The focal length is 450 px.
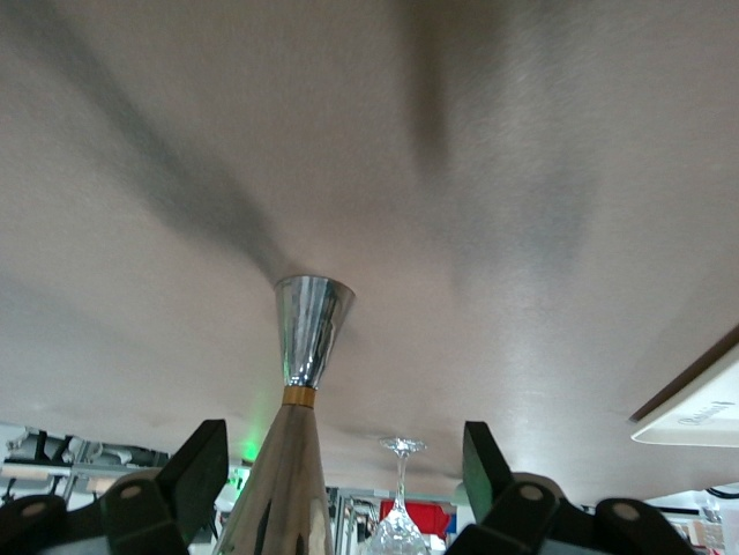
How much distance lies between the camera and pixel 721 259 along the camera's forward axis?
0.17 m

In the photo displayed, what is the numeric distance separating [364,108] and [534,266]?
4.07 inches

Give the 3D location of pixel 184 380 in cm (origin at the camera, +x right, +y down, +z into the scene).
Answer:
(-17.2, 9.0, 40.7)

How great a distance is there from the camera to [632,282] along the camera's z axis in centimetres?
19.1

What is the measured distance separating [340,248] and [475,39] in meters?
0.10

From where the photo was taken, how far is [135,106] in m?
0.13

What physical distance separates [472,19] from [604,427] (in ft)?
1.49

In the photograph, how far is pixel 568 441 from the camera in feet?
1.71

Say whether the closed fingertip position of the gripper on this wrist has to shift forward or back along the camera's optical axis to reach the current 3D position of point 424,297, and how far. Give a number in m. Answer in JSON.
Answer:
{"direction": "forward", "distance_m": 0.055}

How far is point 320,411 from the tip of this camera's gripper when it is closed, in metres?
0.33

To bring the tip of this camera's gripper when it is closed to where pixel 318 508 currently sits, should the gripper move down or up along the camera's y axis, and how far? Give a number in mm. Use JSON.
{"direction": "down", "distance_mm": 24}

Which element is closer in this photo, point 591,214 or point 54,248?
point 591,214

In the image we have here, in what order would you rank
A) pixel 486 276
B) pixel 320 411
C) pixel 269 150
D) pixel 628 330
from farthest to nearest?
pixel 320 411
pixel 628 330
pixel 486 276
pixel 269 150

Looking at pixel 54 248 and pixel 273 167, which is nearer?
pixel 273 167

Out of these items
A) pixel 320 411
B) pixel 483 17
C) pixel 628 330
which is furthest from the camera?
pixel 320 411

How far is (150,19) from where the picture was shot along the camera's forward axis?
0.336ft

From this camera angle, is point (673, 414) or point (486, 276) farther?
point (673, 414)

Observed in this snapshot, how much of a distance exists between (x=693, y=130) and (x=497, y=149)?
51mm

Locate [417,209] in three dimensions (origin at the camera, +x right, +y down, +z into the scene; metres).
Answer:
(0.016, -0.026, 0.158)

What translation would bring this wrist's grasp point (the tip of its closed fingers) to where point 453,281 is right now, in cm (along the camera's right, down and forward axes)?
(4.6, -6.3, 3.8)

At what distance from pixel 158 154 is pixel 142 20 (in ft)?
0.15

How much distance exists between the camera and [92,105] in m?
0.13

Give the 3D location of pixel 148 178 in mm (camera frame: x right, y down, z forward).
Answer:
(-78, -36, 154)

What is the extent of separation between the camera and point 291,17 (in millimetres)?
99

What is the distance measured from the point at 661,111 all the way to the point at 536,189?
0.04 metres

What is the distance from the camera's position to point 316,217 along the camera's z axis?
0.17m

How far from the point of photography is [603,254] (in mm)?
174
